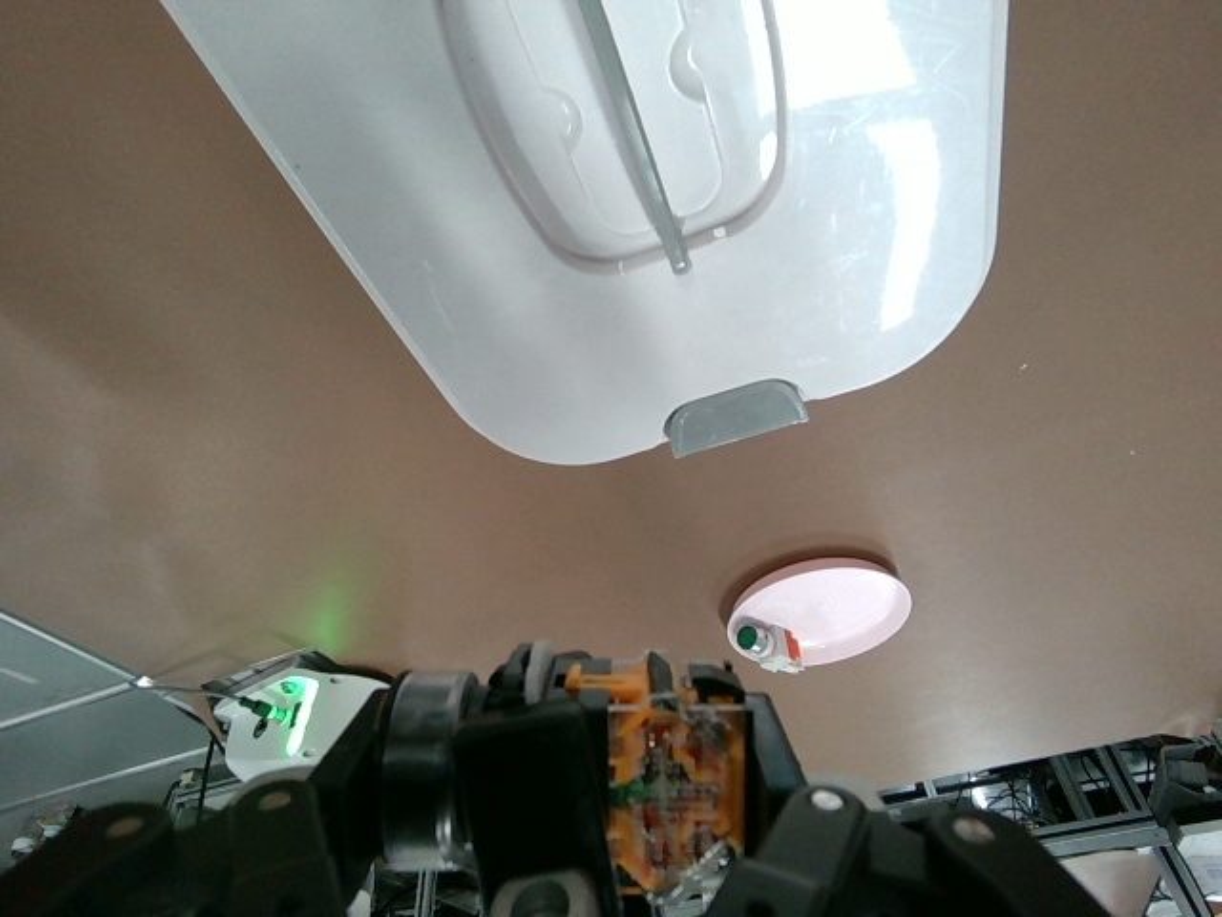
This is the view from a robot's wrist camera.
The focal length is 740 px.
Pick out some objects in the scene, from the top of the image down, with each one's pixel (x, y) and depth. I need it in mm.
pink plate: [829, 610], 748 mm
white device with green light: [314, 709], 774 mm

